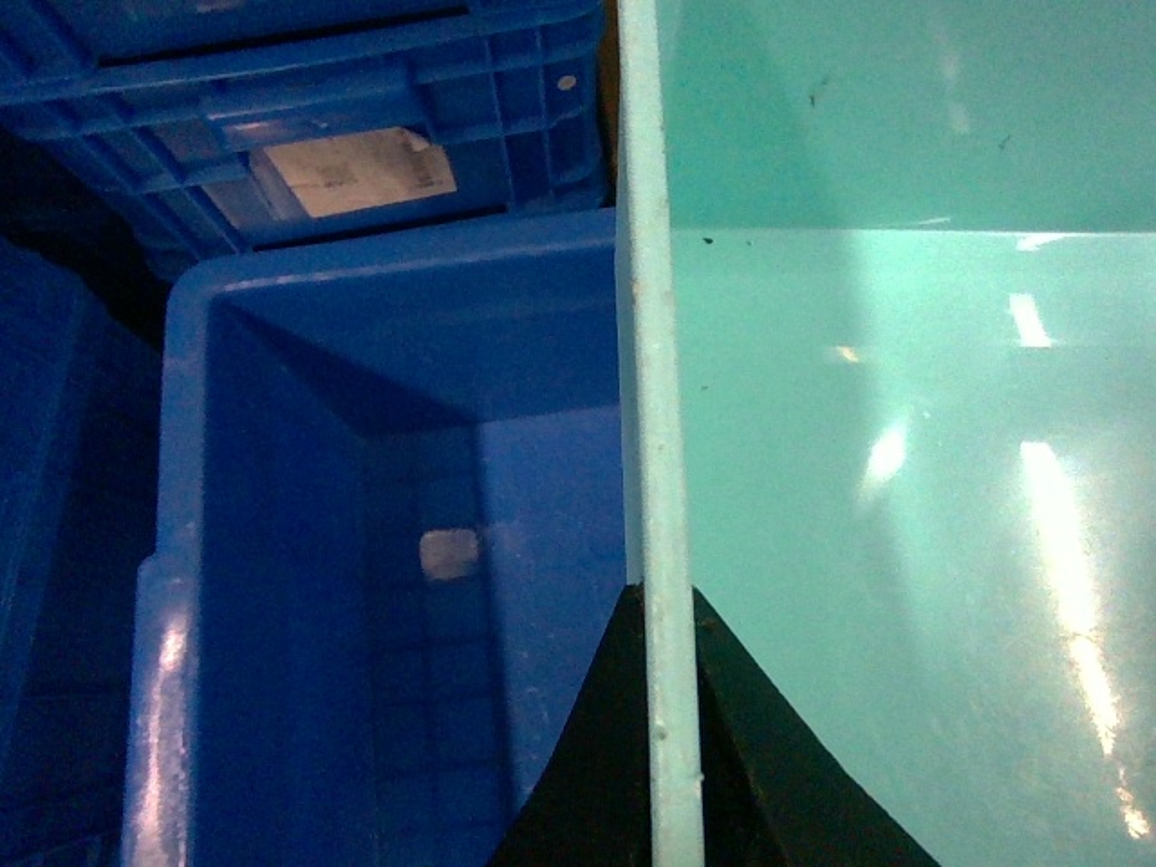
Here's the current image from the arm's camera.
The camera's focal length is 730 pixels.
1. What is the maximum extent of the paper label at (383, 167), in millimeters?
101 millimeters
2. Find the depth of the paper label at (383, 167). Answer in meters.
0.434 meters
